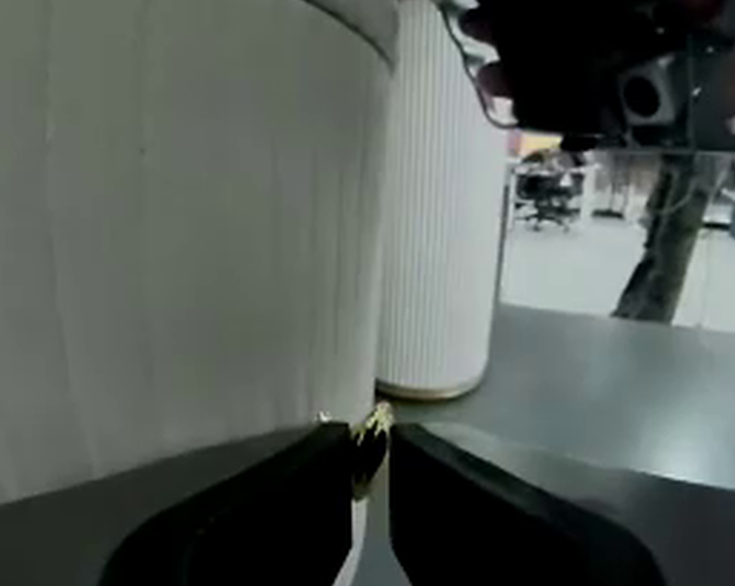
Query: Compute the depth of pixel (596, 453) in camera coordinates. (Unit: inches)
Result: About 25.9 inches
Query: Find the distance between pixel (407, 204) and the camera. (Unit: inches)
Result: About 27.8 inches
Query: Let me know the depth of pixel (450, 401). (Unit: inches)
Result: About 31.6 inches
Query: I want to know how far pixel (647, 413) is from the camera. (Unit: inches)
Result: About 29.5 inches
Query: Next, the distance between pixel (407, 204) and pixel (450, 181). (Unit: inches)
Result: About 3.2 inches
